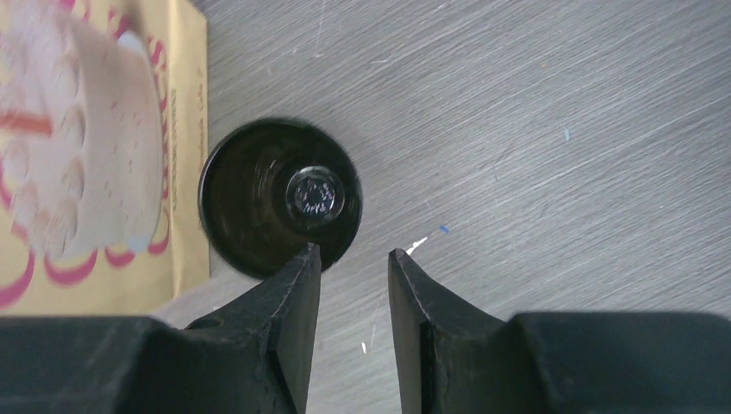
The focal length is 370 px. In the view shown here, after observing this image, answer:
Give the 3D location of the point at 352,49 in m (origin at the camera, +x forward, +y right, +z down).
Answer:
(0.284, -0.007, -0.124)

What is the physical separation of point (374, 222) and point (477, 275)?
0.089m

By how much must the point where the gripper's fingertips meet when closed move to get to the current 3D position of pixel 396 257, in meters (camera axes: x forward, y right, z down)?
(-0.015, 0.016, -0.002)

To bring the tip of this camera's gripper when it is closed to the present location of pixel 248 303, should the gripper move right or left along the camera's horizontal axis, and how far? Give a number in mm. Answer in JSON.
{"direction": "left", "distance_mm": 24}

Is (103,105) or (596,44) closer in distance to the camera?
(103,105)

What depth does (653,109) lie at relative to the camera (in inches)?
10.53

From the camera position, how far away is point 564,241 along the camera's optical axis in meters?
0.280

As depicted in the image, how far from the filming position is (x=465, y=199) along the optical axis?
0.934 feet

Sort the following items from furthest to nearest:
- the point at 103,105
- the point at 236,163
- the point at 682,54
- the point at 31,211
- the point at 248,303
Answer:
the point at 682,54 > the point at 236,163 > the point at 103,105 > the point at 31,211 > the point at 248,303

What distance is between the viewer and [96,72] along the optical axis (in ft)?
0.581

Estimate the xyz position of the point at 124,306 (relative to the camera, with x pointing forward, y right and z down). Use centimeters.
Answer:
(20.1, -12.9, 5.2)

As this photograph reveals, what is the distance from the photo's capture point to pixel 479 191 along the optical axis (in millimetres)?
283

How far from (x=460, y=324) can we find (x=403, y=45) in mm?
253

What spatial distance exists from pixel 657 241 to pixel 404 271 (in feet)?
0.858

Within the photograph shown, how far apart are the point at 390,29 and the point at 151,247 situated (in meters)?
0.225

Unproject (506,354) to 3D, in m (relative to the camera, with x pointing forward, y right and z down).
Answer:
(0.038, 0.015, 0.014)

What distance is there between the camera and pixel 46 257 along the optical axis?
0.151 meters

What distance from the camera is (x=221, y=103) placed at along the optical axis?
29.7 cm

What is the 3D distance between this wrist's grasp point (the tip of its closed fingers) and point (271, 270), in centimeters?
7.9

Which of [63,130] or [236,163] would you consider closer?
[63,130]

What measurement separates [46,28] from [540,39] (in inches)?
11.45

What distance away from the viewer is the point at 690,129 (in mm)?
267

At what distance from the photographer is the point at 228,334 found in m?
0.065

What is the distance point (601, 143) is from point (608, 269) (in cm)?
9.5

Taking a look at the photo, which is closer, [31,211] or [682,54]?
[31,211]

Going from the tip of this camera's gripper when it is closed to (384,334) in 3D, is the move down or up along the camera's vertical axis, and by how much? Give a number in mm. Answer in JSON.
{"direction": "down", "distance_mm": 80}

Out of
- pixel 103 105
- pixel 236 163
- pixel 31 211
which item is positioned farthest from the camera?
pixel 236 163
